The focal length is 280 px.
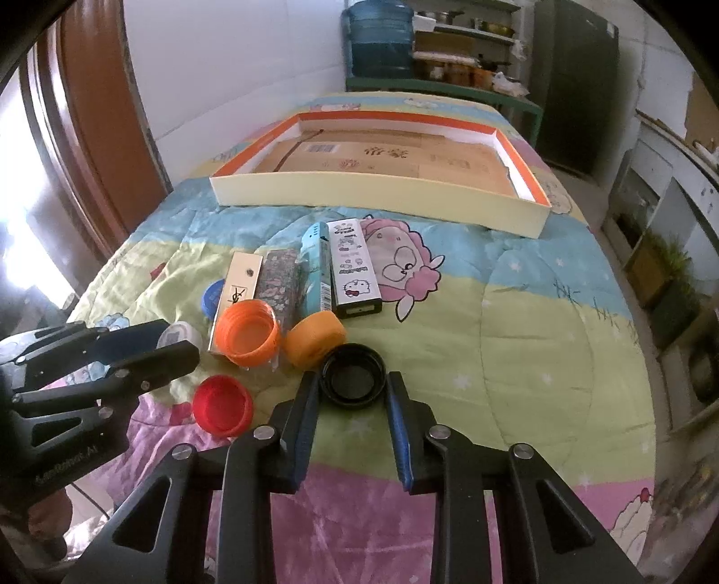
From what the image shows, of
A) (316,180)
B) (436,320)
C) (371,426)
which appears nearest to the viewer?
(371,426)

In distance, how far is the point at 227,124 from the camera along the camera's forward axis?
13.75 inches

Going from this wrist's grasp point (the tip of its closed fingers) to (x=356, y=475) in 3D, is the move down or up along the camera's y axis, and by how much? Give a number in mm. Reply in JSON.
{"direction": "down", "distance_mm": 35}

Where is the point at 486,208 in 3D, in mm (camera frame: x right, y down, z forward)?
(101, -75, 185)

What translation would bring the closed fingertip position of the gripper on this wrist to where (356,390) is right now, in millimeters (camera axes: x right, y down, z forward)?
(0, 1, -8)

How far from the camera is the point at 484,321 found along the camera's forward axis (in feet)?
0.482

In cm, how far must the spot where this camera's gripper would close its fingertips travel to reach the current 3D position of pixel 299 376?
2.9

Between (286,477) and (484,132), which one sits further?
(484,132)

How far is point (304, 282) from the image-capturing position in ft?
0.496

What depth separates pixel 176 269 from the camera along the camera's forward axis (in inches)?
7.42

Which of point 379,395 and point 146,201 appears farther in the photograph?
point 146,201

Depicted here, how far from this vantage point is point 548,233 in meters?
0.196

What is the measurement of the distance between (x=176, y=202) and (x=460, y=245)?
0.305 meters

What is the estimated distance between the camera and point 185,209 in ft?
0.817

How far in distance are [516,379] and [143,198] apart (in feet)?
1.328

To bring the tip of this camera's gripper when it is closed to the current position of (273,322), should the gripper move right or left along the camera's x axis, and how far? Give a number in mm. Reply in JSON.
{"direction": "left", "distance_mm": 37}

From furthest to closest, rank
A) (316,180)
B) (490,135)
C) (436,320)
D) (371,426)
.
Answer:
(490,135)
(316,180)
(436,320)
(371,426)

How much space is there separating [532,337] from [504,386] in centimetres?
3.9

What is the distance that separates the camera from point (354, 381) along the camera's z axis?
0.405 ft

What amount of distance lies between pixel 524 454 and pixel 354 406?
7.4 cm

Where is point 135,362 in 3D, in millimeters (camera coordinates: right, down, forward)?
(-102, 26, 98)

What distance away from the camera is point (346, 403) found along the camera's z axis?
116 millimetres

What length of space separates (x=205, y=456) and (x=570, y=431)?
16.4 cm

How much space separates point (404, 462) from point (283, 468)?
0.115 ft

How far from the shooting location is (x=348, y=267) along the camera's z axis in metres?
0.162

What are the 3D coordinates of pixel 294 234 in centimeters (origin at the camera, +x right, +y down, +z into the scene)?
(-4.5, -5.4, 20.0)

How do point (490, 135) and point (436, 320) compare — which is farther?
point (490, 135)
